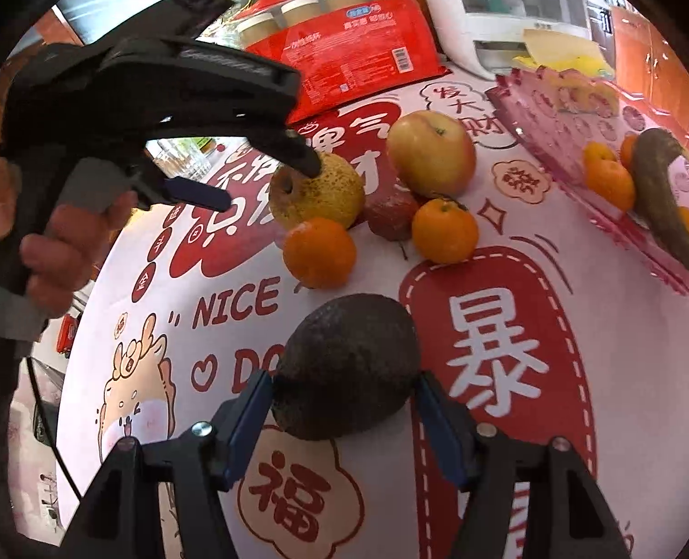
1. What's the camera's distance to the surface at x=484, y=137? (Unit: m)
0.222
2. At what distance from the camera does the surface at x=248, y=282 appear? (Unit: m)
0.217
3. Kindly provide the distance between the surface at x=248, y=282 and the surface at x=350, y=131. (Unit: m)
0.221
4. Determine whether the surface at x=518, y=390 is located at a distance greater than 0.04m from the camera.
yes
